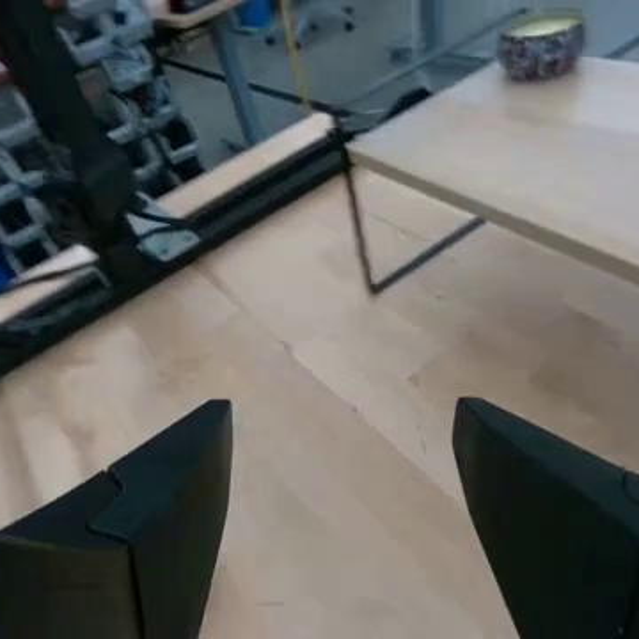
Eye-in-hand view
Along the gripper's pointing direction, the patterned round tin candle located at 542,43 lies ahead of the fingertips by 36 centimeters.
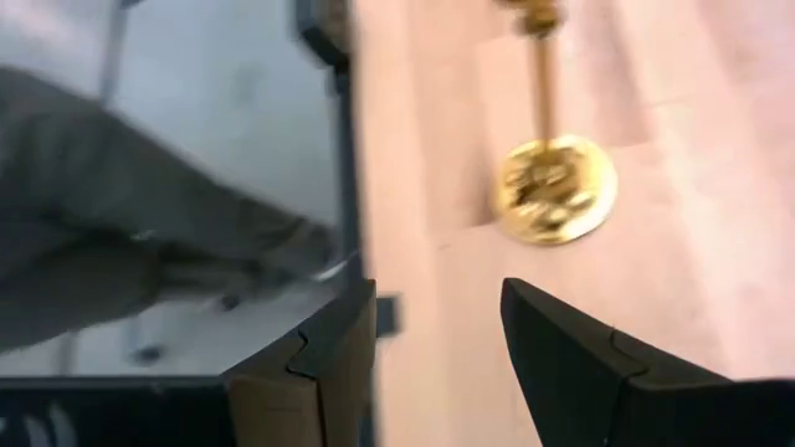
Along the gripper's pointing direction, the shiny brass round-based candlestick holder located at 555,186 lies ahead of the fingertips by 13 centimeters.
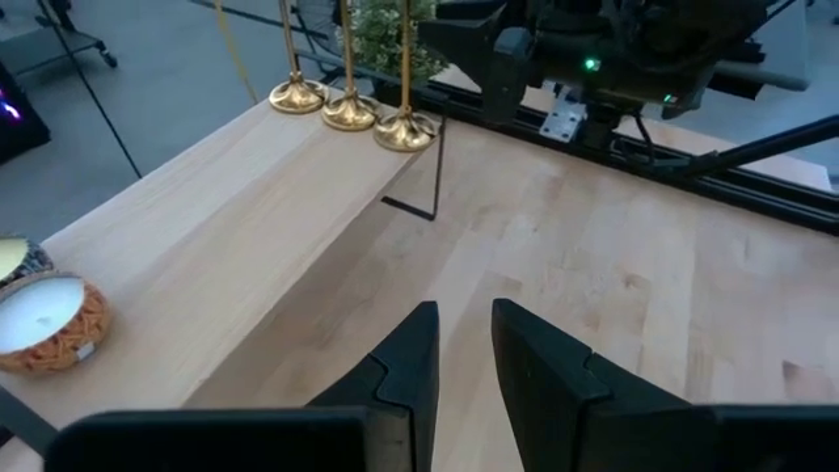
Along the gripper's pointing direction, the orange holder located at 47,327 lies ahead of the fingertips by 11 centimeters.
